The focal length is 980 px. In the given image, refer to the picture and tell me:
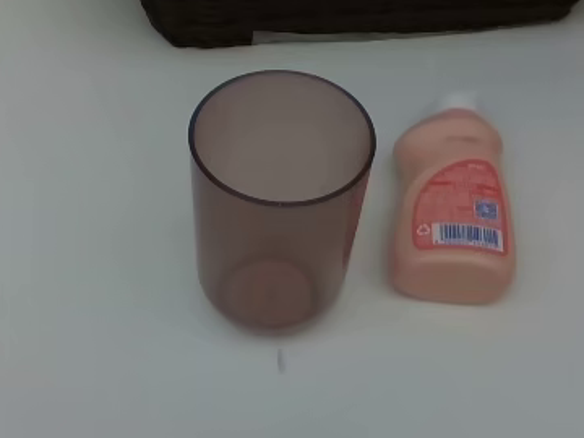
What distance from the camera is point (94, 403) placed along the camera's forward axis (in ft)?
1.29

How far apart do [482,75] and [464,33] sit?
3.3cm

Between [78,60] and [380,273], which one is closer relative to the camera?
[380,273]

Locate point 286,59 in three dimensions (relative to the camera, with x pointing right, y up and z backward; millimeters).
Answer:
(-3, 86, -532)

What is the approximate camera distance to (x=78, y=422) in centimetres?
38.7

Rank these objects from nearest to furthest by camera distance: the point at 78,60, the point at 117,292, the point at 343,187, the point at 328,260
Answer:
the point at 343,187 < the point at 328,260 < the point at 117,292 < the point at 78,60

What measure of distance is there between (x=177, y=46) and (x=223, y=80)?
0.111 feet

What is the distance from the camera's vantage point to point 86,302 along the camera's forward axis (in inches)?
16.70

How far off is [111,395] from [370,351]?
0.11 meters

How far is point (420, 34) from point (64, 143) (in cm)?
20.5

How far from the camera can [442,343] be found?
424 millimetres

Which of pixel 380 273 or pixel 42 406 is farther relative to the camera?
pixel 380 273

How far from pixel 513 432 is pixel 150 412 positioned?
14.7 centimetres

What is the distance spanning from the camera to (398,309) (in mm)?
434

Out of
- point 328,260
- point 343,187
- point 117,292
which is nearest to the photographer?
point 343,187

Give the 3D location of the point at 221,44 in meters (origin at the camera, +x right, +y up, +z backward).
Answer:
(-0.038, 0.093, -0.532)

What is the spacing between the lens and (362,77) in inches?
20.73

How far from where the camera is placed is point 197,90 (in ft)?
1.68

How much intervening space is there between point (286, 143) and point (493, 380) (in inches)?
5.31

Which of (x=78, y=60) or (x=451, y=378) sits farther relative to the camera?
(x=78, y=60)

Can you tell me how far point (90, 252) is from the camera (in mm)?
442

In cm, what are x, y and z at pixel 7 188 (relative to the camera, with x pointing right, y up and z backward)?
(-13.4, 1.4, -46.1)

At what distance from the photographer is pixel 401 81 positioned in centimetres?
52.7
